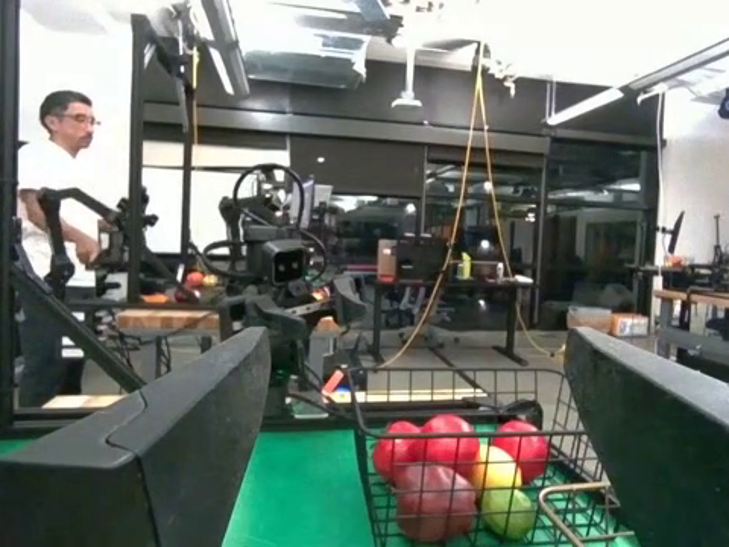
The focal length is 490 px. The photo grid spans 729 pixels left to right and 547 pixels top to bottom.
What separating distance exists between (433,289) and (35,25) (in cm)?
316.7

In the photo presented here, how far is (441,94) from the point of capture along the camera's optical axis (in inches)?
164.20

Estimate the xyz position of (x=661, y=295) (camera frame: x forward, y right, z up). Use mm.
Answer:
(3559, 2209, -164)

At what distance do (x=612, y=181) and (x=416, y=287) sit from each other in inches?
95.41

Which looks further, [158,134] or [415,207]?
[415,207]

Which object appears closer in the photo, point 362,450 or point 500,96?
point 362,450

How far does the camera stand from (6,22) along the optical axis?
0.614m

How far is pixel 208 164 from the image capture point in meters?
3.297

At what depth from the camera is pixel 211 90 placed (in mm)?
3299

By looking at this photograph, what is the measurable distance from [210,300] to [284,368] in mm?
1258

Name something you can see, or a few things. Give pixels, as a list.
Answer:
- person (70,164)

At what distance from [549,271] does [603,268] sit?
0.600m

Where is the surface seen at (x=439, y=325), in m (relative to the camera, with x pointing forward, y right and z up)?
(4.644, 0.713, -0.493)

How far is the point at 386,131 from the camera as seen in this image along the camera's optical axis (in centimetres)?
380.4

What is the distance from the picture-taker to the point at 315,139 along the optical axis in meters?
3.597

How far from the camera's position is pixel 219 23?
2.598 meters

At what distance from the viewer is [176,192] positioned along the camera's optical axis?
3160 mm
